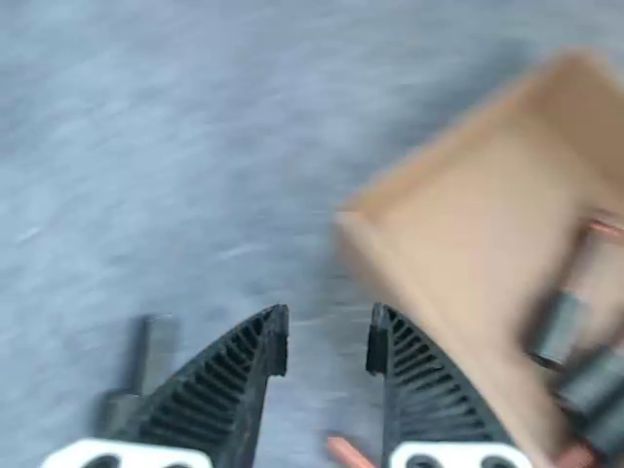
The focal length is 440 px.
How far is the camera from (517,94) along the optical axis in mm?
207

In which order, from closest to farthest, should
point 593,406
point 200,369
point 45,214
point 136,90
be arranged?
point 200,369
point 593,406
point 45,214
point 136,90

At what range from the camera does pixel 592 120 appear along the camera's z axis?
0.225 meters

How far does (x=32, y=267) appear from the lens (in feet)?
0.701

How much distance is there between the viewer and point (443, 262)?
8.72 inches

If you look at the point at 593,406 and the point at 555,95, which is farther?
the point at 555,95

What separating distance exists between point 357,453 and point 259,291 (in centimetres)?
8.5

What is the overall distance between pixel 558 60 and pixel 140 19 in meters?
0.230

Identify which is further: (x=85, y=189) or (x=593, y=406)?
(x=85, y=189)

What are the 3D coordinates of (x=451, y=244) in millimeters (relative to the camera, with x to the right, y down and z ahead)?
(66, 5, 225)

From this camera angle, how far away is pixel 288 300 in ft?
0.705

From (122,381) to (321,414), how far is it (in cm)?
9.2

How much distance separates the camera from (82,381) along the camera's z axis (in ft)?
0.656

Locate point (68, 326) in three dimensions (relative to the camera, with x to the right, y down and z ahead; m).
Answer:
(-0.119, 0.043, 0.207)

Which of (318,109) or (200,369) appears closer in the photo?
(200,369)

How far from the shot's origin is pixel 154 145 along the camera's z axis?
0.775 feet

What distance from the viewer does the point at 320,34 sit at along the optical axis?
0.264 metres

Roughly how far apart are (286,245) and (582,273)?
0.495 feet

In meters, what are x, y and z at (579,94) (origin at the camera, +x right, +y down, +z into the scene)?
(0.129, -0.070, 0.221)

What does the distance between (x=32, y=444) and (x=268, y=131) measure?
0.606ft

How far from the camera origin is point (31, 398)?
19.7 centimetres

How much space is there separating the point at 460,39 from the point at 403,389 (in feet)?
0.790

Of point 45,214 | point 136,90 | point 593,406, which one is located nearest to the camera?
point 593,406
